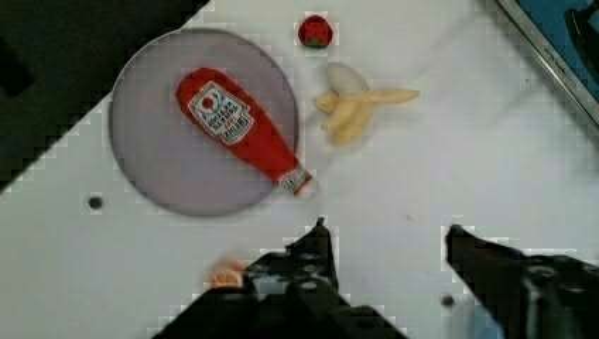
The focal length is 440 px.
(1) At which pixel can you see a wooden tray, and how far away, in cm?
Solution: no wooden tray in view
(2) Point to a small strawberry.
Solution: <315, 33>
